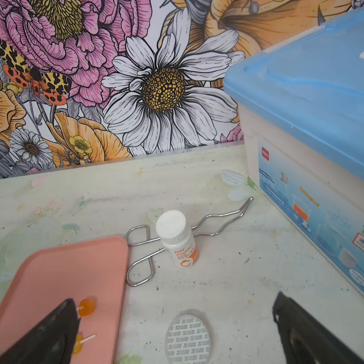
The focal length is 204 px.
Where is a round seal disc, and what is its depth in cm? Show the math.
Position in the image: (188, 335)
Endpoints: (165, 336), (212, 336)
Size in the image = 212 - 165 = 47 px
Actual size ≈ 5.8 cm
Distance = focal length * actual size / size in the image = 204 * 5.8 / 47 = 25.2 cm
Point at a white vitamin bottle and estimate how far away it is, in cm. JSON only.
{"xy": [175, 239], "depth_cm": 25.7}
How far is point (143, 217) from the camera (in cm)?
40.2
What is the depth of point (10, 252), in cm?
43.4
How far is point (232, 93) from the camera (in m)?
0.263
